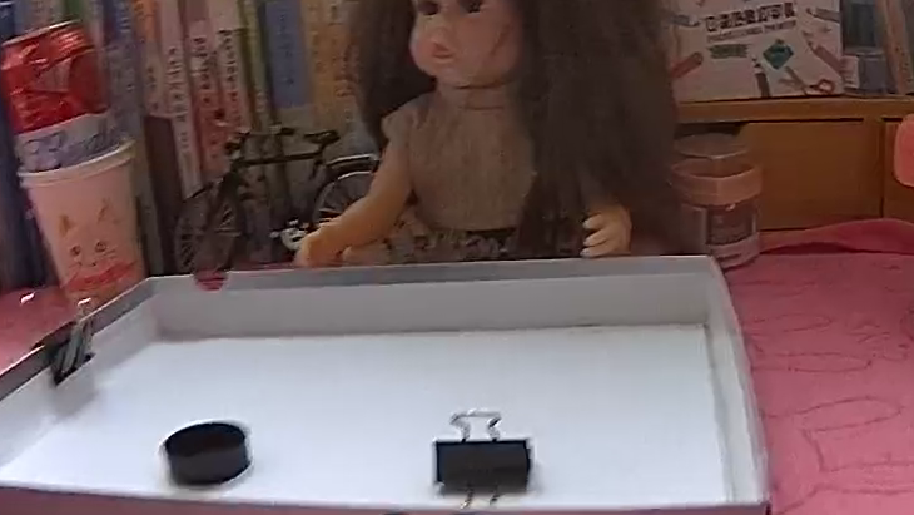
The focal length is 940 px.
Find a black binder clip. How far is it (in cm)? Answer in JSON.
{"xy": [487, 464], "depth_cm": 31.7}
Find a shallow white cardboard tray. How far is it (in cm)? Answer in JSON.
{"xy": [619, 367], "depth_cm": 40.7}
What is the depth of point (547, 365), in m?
0.416
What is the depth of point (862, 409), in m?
0.358
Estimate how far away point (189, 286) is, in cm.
48.2
